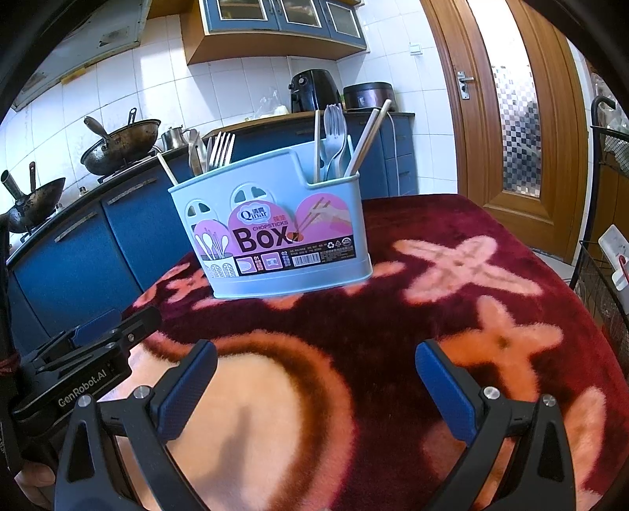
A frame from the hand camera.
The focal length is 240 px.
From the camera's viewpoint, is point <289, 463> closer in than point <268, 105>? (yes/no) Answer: Yes
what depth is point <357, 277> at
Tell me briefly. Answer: Roughly 24.2 centimetres from the viewpoint.
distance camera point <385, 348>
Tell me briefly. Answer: 15.4 centimetres, roughly.
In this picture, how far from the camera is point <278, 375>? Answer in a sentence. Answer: I'd estimate 15.3 centimetres.
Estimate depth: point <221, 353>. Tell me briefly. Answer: Looks like 18.1 centimetres.
